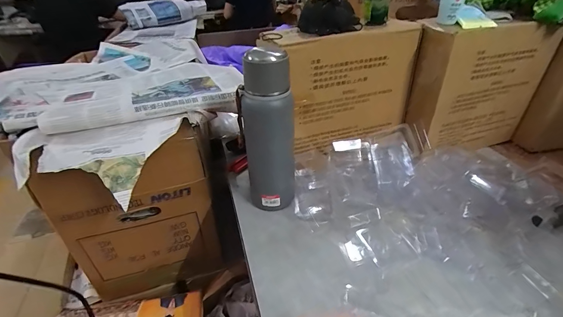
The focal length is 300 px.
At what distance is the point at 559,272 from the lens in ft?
1.397

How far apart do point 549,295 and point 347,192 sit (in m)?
0.306

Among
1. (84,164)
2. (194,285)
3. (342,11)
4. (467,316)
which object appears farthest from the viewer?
(194,285)

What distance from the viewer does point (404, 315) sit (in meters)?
0.382

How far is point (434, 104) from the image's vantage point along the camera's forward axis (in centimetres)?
57.6

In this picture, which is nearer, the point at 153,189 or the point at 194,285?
the point at 153,189

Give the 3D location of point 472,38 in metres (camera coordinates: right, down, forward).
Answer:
(0.329, -0.207, 0.510)

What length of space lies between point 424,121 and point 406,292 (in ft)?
1.182

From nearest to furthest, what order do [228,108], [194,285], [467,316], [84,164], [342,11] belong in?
[467,316] → [84,164] → [342,11] → [228,108] → [194,285]

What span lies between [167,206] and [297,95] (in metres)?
0.380

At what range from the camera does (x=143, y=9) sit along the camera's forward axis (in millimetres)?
1347

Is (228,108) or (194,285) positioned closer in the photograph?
(228,108)

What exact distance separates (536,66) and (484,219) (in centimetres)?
36.4

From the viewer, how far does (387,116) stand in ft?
2.052

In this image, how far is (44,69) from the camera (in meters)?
0.795

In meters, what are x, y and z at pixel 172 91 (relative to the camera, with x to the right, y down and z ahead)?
(-0.216, -0.133, 0.585)

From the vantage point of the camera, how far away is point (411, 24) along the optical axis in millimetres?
551

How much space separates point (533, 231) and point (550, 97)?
339 millimetres

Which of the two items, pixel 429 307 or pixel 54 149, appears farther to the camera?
pixel 54 149

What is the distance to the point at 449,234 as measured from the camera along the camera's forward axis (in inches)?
18.73

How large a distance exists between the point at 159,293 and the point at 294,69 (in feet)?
2.240

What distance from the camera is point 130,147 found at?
0.481 m

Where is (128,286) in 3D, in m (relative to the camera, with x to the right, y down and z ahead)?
(-0.394, 0.330, 0.762)
